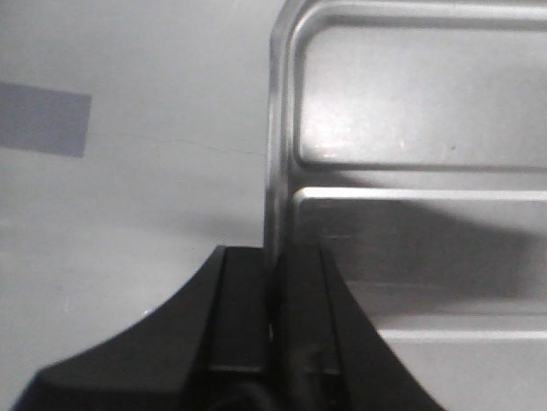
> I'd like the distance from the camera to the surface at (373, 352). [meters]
0.074 m.
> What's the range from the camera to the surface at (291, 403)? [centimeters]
7.3 cm.
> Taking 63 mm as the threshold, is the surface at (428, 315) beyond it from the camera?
Yes.
